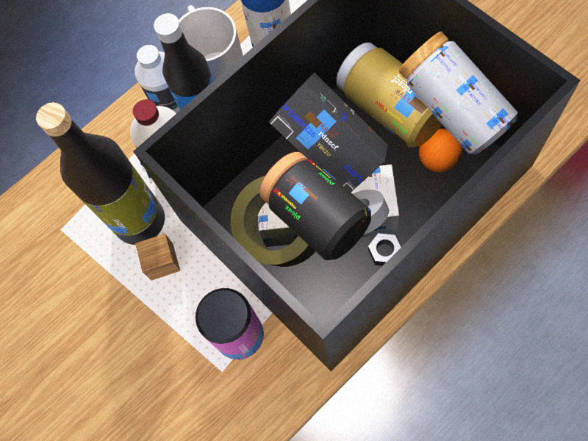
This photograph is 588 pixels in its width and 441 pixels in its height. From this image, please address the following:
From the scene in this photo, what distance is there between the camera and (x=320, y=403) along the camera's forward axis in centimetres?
86.4

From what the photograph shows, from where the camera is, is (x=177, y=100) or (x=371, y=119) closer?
(x=177, y=100)

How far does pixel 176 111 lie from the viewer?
1025 millimetres

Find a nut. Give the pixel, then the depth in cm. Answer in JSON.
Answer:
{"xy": [381, 241], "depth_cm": 91.4}

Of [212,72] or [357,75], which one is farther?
[212,72]

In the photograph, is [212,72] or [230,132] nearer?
[230,132]

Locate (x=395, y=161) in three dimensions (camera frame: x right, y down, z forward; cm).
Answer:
(14.3, -8.4, 96.9)

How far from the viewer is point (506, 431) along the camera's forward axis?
59.49 inches

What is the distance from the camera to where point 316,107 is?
790 mm

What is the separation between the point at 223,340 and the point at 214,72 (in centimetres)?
39.0

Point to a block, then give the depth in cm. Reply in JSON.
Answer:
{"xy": [157, 257], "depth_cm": 90.7}

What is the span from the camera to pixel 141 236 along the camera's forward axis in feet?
3.07

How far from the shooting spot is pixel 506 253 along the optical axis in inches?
65.07

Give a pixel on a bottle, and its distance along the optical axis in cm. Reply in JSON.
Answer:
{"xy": [103, 178], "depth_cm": 77.9}

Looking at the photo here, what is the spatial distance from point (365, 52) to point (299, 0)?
24.2cm

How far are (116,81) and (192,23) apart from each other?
101.4 centimetres

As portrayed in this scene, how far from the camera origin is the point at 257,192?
2.747 feet

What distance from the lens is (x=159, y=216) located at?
0.95 meters

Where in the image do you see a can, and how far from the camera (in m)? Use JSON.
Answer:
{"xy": [229, 323], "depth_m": 0.785}

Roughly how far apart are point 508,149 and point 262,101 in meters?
0.32

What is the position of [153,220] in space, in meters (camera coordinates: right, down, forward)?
(-0.191, 0.001, 0.931)
